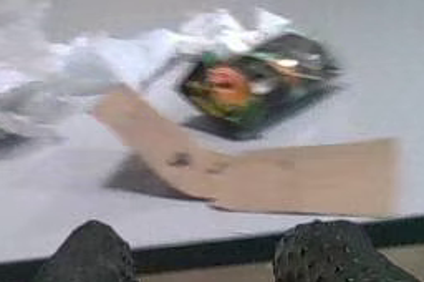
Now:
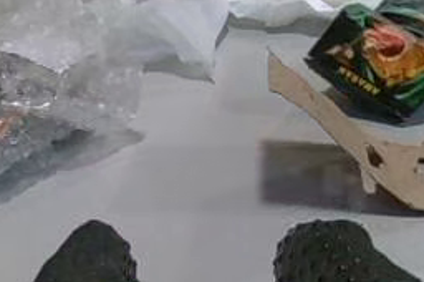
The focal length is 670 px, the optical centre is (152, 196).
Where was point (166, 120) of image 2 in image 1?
[84, 129]
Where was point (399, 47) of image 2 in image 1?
[231, 83]
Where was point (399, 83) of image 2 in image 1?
[234, 109]
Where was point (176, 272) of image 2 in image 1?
[21, 225]
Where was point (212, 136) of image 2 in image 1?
[105, 142]
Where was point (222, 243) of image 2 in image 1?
[60, 210]
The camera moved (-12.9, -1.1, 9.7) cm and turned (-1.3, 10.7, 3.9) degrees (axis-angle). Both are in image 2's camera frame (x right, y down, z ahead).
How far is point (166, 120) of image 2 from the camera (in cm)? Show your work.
Same point in image 1: (84, 129)
Lens distortion: small
Without the rotation = (84, 129) rotated by (1.3, -10.7, -3.9) degrees = (-52, 120)
Disparity in x = -52 - 166 = -218 px
Pixels from centre = -52 - 152 = -204 px
Depth = (focal length * move right - pixels from centre * move ahead) / disparity = (670 * (-12.9) - (-204) * 9.7) / (-218) = (-8643 - (-1978.8)) / (-218) = -6664.2 / (-218) = 30.6 cm
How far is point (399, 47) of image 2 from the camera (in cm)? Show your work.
Same point in image 1: (231, 83)
Lens distortion: small
Without the rotation = (231, 83) rotated by (1.3, -10.7, -3.9) degrees = (97, 67)
Disparity in x = 97 - 399 = -302 px
Pixels from centre = 97 - 152 = -55 px
Depth = (focal length * move right - pixels from centre * move ahead) / disparity = (670 * (-12.9) - (-55) * 9.7) / (-302) = (-8643 - (-533.5)) / (-302) = -8109.5 / (-302) = 26.9 cm
